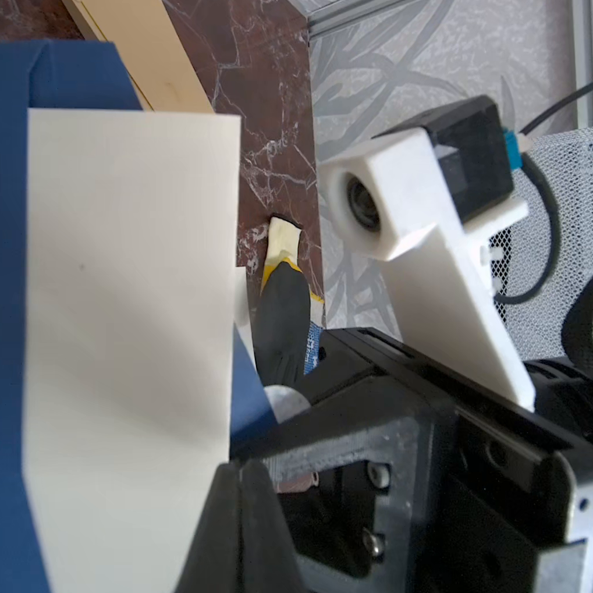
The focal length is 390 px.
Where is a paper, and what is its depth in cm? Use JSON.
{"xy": [130, 302], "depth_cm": 10.3}
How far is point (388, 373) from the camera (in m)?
0.130
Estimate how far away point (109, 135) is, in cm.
9.9
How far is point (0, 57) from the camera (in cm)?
9.6
